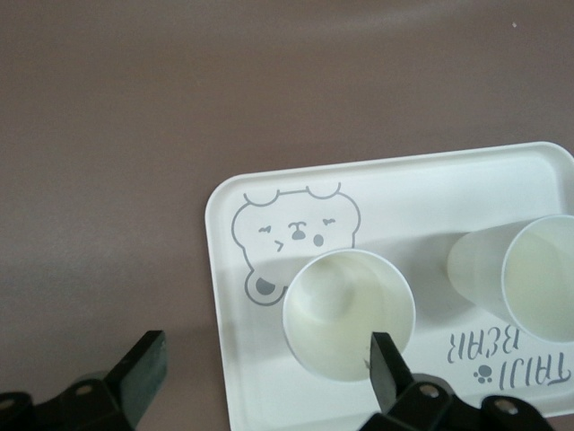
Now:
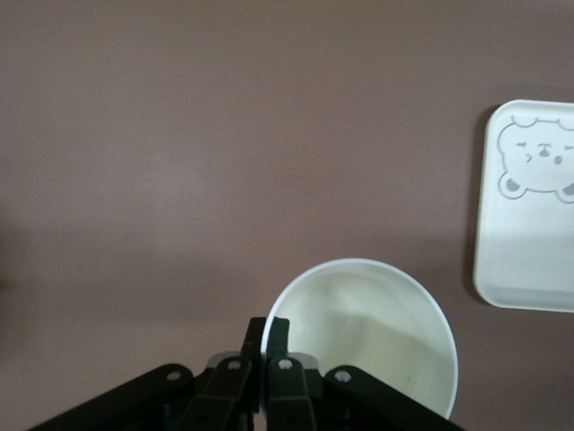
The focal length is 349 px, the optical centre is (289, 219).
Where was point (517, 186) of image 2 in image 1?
[272, 286]
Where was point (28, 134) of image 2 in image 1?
out of view
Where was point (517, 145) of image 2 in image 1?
[260, 231]
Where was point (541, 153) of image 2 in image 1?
[294, 236]
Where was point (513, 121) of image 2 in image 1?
[247, 201]
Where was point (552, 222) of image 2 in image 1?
[328, 325]
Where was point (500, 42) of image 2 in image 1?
[210, 100]
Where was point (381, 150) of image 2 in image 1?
[75, 275]
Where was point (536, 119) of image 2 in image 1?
[278, 192]
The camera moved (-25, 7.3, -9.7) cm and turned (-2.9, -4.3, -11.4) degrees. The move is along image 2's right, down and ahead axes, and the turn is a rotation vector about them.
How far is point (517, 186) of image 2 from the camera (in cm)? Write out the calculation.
In image 1: (272, 286)
Lens distortion: small
Corrected for the turn = (272, 286) rotated by (2.9, 4.3, 11.4) degrees = (287, 266)
Parallax in x = 287 - 517 = -230 px
Pixels from centre = 287 - 289 = -2 px
Depth = (focal length * move right - pixels from centre * move ahead) / parallax = (349 * (-25) - (-2) * (-9.7)) / (-230) = (-8725 - 19.4) / (-230) = -8744.4 / (-230) = 38.0 cm
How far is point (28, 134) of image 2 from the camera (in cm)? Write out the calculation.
In image 1: out of view, so can't triangulate
Estimated depth: about 38.2 cm
